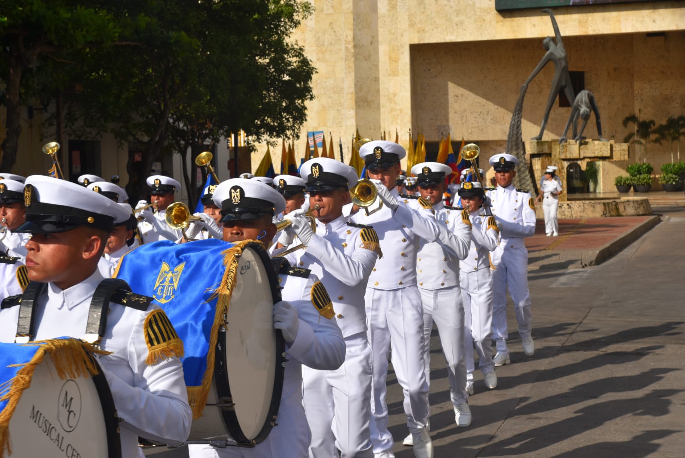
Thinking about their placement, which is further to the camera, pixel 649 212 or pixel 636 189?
pixel 636 189

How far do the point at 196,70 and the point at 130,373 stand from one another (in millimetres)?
17154

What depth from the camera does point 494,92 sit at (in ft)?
167

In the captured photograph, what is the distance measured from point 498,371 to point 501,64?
43.2 metres

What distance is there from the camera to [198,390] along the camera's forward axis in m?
2.94

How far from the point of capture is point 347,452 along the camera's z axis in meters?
5.17

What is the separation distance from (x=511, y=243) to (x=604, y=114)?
4403 cm

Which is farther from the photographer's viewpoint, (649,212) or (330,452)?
(649,212)

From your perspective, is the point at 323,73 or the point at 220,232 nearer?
the point at 220,232

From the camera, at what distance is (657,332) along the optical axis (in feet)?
36.6

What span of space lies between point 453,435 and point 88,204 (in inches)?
198

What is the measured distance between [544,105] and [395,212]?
46.3 m

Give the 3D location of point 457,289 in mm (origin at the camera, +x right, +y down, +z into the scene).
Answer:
(1000, 531, 7676)

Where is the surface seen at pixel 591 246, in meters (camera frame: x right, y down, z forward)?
(5.76, 0.41, 20.34)

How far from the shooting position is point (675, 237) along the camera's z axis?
2322cm

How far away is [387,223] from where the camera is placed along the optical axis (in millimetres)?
6855

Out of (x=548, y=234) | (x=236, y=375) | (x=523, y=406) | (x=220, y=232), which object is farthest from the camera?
(x=548, y=234)

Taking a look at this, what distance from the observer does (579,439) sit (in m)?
6.75

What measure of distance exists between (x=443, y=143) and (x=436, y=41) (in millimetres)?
30231

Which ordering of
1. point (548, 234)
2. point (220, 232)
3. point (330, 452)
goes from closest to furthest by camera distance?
point (330, 452) < point (220, 232) < point (548, 234)

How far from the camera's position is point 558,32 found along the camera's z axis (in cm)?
3394

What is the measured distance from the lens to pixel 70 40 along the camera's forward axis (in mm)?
14273

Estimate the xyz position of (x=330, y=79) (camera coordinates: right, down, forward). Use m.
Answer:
(-0.66, -8.14, 48.00)
